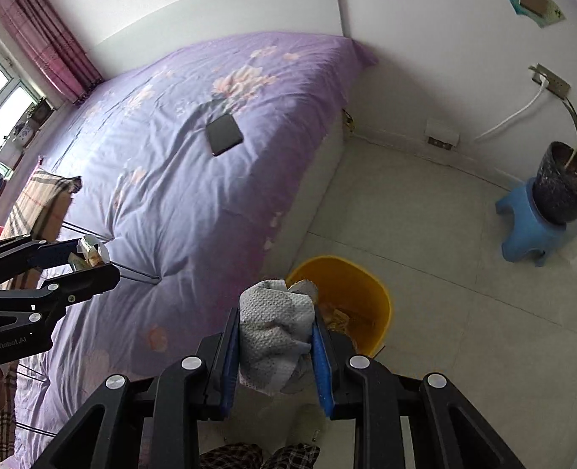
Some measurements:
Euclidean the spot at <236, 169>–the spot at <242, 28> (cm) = 79.2
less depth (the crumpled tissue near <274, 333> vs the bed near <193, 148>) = crumpled tissue
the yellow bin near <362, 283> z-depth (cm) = 50.1
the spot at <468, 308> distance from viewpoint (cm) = 69.9
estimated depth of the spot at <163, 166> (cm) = 58.4
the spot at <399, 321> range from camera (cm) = 74.1
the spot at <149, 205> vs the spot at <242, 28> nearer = spot at <149, 205>
